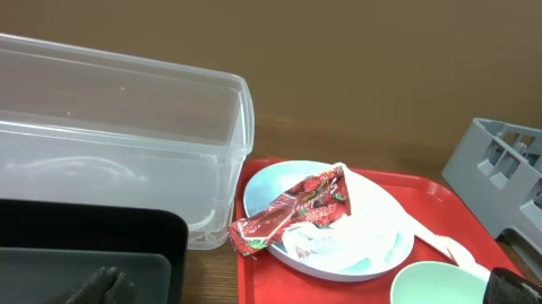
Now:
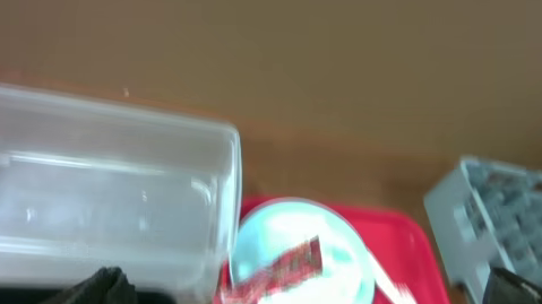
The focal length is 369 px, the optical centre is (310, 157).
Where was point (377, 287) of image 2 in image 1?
[416, 237]
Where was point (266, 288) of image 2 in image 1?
[290, 222]
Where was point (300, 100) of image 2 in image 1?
[300, 81]
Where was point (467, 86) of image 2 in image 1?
[463, 56]
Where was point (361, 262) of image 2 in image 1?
[392, 211]
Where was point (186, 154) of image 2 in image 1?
[187, 111]
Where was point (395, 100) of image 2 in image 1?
[395, 76]
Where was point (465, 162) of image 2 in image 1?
[477, 119]
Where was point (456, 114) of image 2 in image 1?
[457, 90]
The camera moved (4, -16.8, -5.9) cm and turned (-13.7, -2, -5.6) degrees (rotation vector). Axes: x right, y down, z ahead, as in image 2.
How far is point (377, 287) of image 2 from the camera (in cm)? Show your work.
In image 1: (416, 237)
Lens distortion: small
Corrected for the turn = (416, 237) rotated by (13.7, 2, 5.6) degrees = (423, 158)
Shift in y = 158 − 287 = -129 px
Pixels from centre = 158 − 157 = 1 px
Depth = (focal length × move down − pixels from centre × move ahead) ÷ shift = (369 × (-16.8) − 1 × (-5.9)) ÷ (-129) = (-6199.2 − (-5.9)) ÷ (-129) = -6193.3 ÷ (-129) = 48.0 cm
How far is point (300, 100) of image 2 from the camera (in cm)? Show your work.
In image 1: (300, 81)
Lens distortion: small
Corrected for the turn = (300, 81) rotated by (13.7, 2, 5.6) degrees = (325, -18)
Shift in y = -18 − 100 = -118 px
Pixels from centre = -18 − 157 = -175 px
Depth = (focal length × move down − pixels from centre × move ahead) ÷ shift = (369 × (-16.8) − (-175) × (-5.9)) ÷ (-118) = (-6199.2 − 1032.5) ÷ (-118) = -7231.7 ÷ (-118) = 61.3 cm
